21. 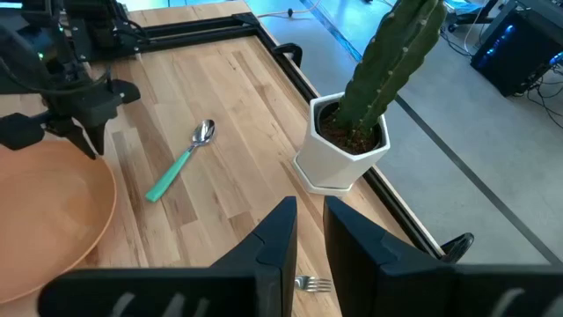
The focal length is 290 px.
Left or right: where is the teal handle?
Left.
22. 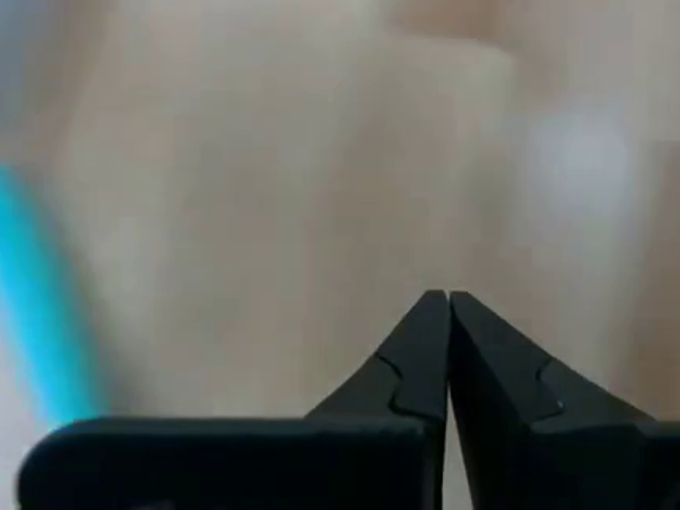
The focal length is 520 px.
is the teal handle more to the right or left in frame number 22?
Left.
